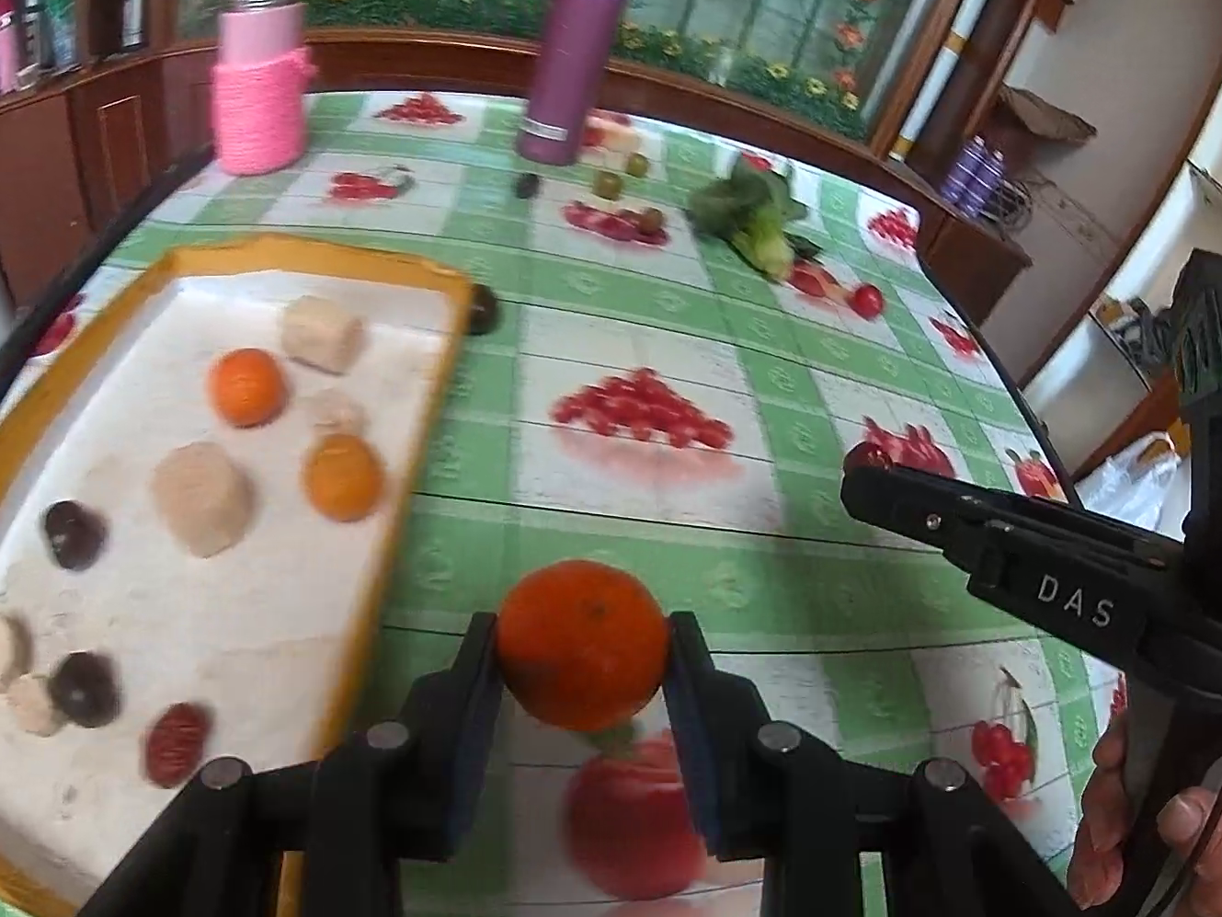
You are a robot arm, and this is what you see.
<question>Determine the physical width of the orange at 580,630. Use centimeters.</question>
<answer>3.3 centimetres.</answer>
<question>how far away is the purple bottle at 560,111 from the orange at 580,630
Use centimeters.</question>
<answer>47.7 centimetres.</answer>
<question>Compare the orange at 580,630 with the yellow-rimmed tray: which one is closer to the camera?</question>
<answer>The orange.</answer>
